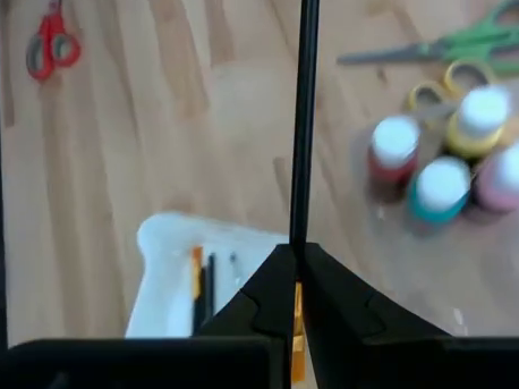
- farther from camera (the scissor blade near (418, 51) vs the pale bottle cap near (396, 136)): the scissor blade
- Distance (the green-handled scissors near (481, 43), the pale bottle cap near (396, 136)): 17.9 cm
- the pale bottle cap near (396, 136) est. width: 2.8 cm
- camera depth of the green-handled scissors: 33.2 cm
